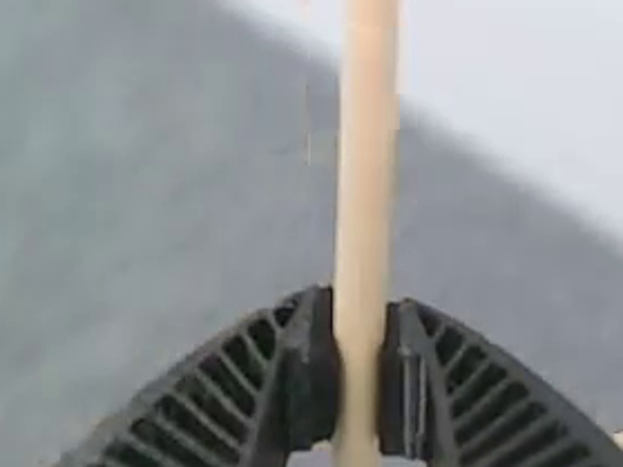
In this image, the depth of the spot at [403, 193] is roughly 47.1 centimeters.
As the crow flies, the spot at [445, 369] to the spot at [280, 244] is 32.6 centimeters.
The range from the camera to the spot at [445, 369] is 11.2 centimeters.
Seen from the camera, the spot at [242, 63] lies at a depth of 49.9 centimeters.
The spot at [253, 52] appears at a camera distance of 50.5 centimeters.
Measured point to point, the spot at [253, 52] and the spot at [242, 63] are 1.0 centimeters apart.
